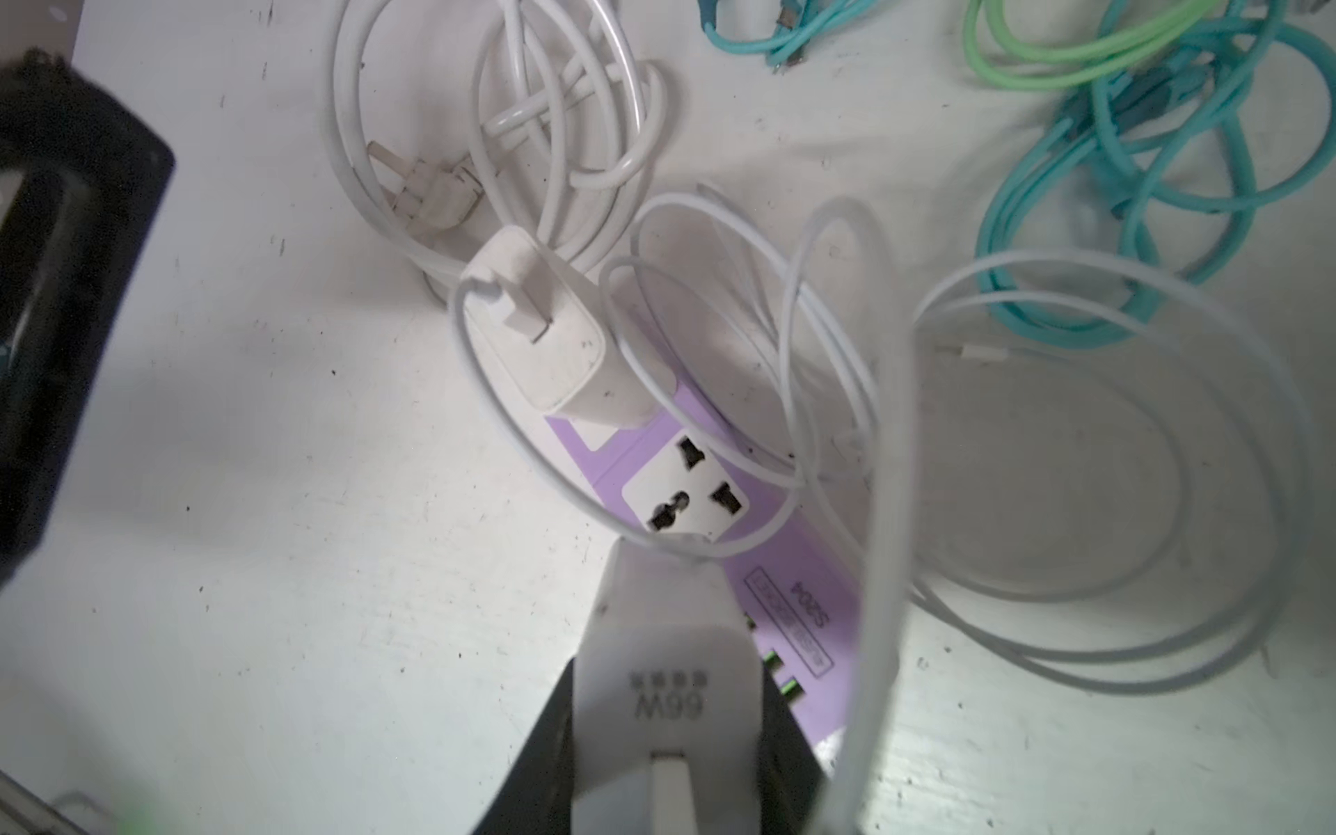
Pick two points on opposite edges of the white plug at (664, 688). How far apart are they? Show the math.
Real span ≈ 2.8 cm
Endpoints: (573, 686), (761, 691)
Apparent span = √((761 - 573)² + (691 - 686)²) = 188 px
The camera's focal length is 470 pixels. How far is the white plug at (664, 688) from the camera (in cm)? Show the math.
Distance from the camera = focal length · real span / apparent span = 470 · 2.8 / 188 = 7.0 cm
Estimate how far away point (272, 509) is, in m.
0.260
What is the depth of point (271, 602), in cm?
25.3
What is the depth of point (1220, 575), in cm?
13.9
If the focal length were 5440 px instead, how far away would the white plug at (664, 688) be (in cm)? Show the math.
Distance from the camera = focal length · real span / apparent span = 5440 · 2.8 / 188 = 81.0 cm
